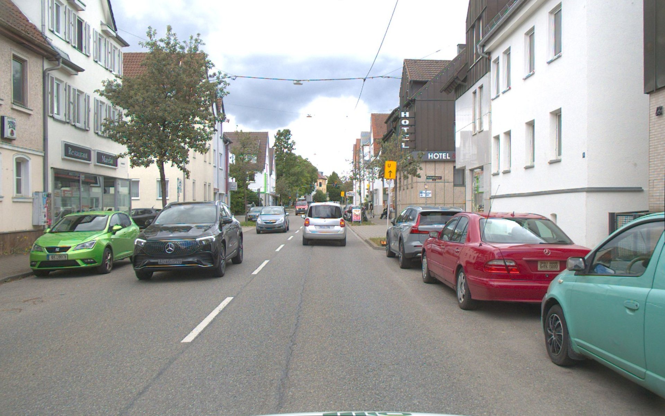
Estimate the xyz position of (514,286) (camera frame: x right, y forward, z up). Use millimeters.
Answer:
(2325, 7370, -1029)

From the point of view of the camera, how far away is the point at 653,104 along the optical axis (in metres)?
11.0

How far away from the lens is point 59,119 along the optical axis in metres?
19.9

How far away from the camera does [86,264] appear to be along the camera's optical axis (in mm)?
12584

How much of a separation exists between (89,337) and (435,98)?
1356 inches

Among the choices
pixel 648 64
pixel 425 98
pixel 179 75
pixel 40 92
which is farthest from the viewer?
pixel 425 98

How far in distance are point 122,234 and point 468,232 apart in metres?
9.07

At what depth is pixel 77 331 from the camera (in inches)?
279

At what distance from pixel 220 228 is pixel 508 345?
25.5 feet

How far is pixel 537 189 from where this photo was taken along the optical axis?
17.1 metres

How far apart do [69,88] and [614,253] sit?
66.9 feet

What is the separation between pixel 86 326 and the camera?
744 centimetres

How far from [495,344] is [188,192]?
3420 centimetres

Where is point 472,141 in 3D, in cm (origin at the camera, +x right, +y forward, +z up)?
(587, 2432, 261)

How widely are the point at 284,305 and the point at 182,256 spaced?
4050 mm

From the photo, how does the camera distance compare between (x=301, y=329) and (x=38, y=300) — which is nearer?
(x=301, y=329)

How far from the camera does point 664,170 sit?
1072 cm

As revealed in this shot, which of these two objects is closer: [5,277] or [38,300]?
[38,300]

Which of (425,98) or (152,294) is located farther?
(425,98)

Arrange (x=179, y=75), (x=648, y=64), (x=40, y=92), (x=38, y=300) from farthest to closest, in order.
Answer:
(x=179, y=75)
(x=40, y=92)
(x=648, y=64)
(x=38, y=300)

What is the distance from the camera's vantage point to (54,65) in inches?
738

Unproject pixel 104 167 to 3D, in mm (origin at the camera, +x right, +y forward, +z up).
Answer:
(-9921, 23732, 1480)

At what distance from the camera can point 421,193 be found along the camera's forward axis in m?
38.6
